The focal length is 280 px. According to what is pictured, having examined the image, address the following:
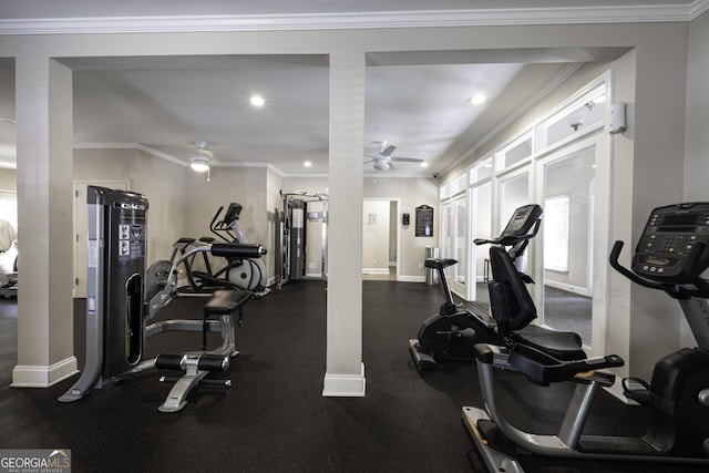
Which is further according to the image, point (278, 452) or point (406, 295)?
point (406, 295)

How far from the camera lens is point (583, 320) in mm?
3598

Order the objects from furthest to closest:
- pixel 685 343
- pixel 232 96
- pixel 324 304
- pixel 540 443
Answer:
1. pixel 324 304
2. pixel 232 96
3. pixel 685 343
4. pixel 540 443

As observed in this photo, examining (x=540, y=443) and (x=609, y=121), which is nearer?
(x=540, y=443)

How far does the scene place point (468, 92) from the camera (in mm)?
2979

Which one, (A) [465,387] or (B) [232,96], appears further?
(B) [232,96]

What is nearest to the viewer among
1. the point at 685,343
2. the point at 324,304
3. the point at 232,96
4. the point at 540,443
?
the point at 540,443

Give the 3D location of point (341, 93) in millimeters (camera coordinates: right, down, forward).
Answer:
(-91, -1019, 1982)

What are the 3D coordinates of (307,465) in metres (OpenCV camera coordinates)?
(-0.24, 1.16, 1.41)

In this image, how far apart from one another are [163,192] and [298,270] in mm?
3102

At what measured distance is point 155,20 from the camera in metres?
2.04

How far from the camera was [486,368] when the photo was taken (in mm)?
1432

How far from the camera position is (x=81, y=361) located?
8.15ft

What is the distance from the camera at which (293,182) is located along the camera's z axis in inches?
275

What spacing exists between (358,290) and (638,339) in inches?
77.2

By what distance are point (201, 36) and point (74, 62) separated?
108 centimetres

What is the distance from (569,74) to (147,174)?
19.9 ft

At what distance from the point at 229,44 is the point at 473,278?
190 inches

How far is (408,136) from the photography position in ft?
14.3

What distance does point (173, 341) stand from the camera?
2.93 metres

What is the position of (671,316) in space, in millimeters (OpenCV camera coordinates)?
(2167, 544, 1898)

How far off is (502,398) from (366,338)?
1.45m

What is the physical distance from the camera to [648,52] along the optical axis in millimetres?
1922
